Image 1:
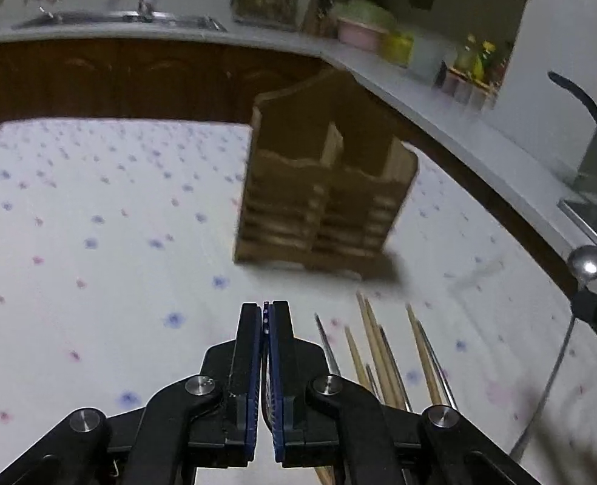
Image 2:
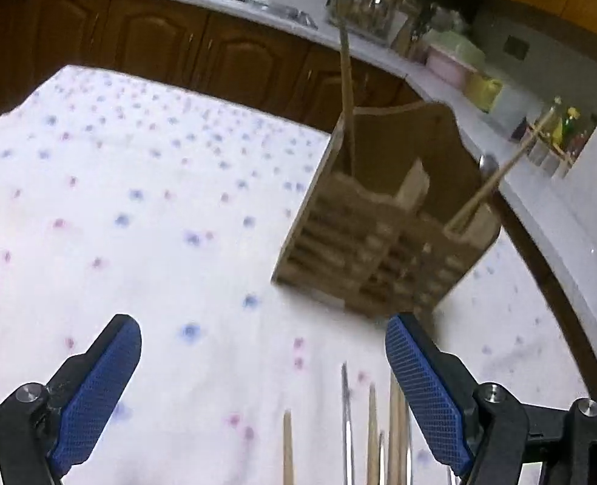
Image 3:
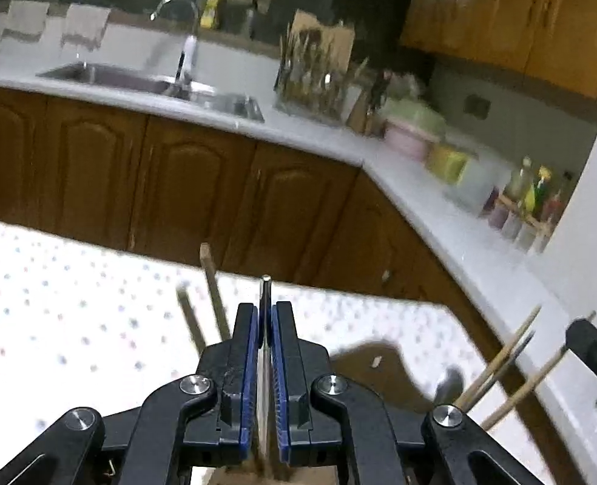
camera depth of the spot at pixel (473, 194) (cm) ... 106.9
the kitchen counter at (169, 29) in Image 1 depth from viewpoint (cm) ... 105.6
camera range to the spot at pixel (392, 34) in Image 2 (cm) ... 150.7
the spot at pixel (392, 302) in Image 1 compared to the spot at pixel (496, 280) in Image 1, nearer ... spot at pixel (392, 302) in Image 1
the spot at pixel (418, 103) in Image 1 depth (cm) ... 89.2
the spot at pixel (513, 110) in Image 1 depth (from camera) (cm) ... 86.9
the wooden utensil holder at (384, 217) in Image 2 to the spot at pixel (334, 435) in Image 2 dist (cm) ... 15.8
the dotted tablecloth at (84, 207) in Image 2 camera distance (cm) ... 28.6
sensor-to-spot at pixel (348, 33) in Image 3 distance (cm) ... 142.3
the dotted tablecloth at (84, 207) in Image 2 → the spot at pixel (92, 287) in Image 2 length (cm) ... 8.7
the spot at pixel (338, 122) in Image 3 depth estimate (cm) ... 154.1
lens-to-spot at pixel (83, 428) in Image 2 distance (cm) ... 7.0
